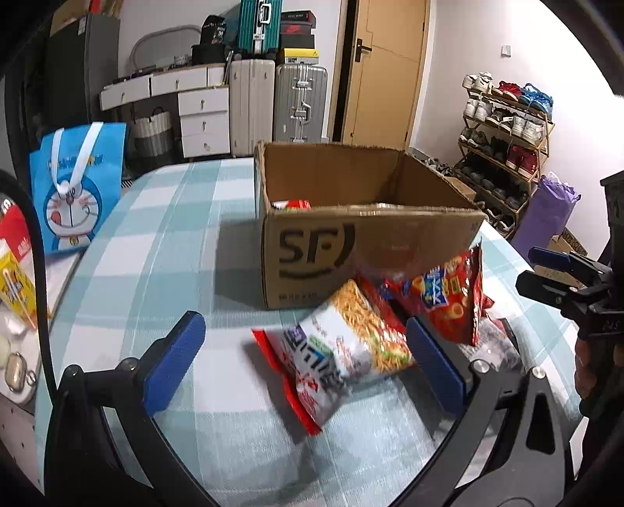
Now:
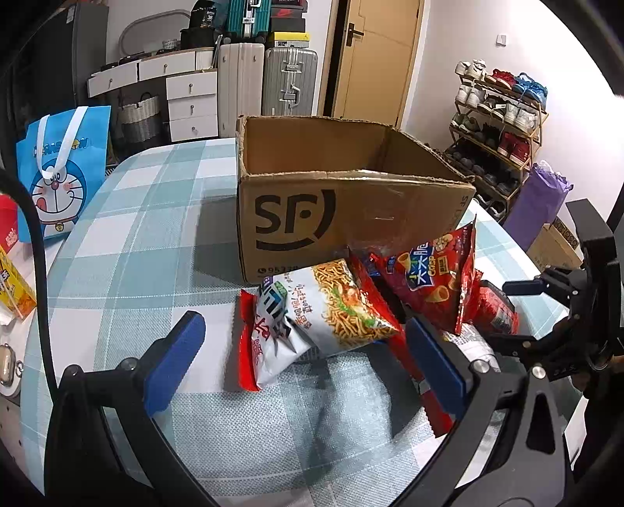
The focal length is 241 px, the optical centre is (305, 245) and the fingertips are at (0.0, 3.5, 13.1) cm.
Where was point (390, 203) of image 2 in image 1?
[406, 234]
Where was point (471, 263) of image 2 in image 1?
[480, 282]
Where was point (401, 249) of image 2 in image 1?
[415, 273]
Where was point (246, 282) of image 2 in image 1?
[267, 307]
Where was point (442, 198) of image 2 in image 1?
[454, 227]
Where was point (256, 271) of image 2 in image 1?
[277, 297]
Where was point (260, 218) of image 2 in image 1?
[284, 250]
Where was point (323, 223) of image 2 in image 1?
[342, 253]
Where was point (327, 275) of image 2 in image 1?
[346, 304]
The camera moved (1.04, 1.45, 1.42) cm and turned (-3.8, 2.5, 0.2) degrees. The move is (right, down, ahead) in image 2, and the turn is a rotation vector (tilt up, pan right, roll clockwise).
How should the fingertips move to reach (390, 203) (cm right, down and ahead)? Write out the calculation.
In image 1: (406, 234)
Lens distortion: too large to triangulate
Depth ≈ 23.2 cm
Right of the camera ≈ 8.7 cm
Down from the camera ≈ -4.3 cm
Offset = (right, down, depth) − fingertips = (8.7, -4.3, 23.2) − (0.0, 3.5, 13.1) = (8.7, -7.8, 10.1) cm
Between the fingers? no
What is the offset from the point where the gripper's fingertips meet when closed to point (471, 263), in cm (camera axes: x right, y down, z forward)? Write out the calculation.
In image 1: (480, 282)
Lens distortion: too large to triangulate
Depth ≈ 19.5 cm
Right of the camera ≈ 16.3 cm
Down from the camera ≈ 1.8 cm
Offset = (right, down, depth) − fingertips = (16.3, 1.8, 19.5) − (0.0, 3.5, 13.1) = (16.3, -1.7, 6.4) cm
Between the fingers? no
